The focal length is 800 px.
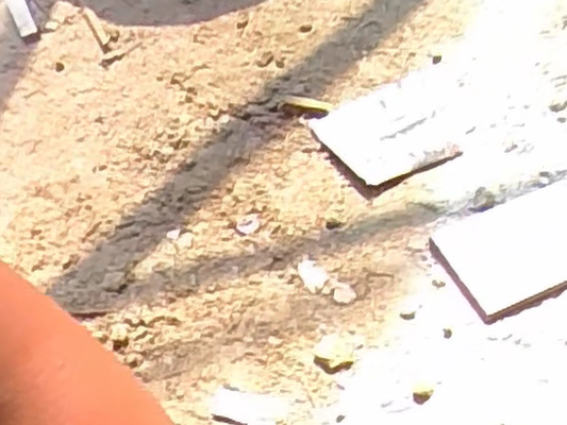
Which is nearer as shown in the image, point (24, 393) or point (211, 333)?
point (24, 393)

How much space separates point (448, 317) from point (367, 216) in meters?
0.103

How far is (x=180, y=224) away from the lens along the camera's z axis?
590 mm

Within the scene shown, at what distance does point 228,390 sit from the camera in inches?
19.25

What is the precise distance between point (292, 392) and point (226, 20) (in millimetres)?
398

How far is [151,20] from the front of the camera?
2.513 feet

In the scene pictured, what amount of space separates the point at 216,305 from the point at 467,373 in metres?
0.170

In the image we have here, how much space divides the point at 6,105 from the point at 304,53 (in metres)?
0.266

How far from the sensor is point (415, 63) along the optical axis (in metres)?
0.681

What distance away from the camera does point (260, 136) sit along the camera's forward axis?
0.639 m

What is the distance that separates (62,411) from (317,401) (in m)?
0.280

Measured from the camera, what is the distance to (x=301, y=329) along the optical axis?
51.4 centimetres

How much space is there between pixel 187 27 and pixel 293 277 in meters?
0.314

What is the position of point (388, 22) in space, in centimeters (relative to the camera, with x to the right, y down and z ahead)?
(9.6, -17.3, 72.4)

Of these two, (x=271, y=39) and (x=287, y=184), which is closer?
(x=287, y=184)

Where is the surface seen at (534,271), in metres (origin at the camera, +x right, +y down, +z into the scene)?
(0.163, 0.038, 0.516)

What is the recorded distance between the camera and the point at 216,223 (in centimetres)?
58.3

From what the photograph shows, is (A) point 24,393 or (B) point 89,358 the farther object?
(B) point 89,358

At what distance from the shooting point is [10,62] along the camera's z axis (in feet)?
2.482

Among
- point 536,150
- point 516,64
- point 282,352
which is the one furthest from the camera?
point 516,64

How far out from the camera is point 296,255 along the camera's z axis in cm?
55.4

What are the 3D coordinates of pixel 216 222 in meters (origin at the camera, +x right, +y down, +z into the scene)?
(-0.049, 0.007, 0.585)

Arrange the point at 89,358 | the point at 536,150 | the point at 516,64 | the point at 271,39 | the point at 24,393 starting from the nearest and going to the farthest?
the point at 24,393 → the point at 89,358 → the point at 536,150 → the point at 516,64 → the point at 271,39
